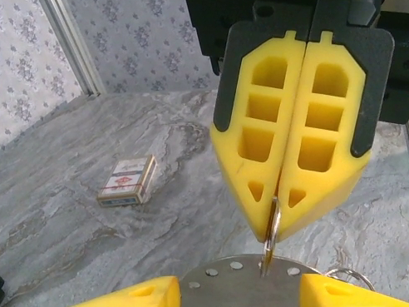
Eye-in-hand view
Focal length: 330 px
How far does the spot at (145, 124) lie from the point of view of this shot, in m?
0.623
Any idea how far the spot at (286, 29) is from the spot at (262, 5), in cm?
1.5
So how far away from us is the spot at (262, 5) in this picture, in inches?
4.6
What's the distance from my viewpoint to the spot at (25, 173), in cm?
57.2
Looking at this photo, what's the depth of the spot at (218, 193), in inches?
16.4
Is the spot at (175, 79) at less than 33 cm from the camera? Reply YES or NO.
NO
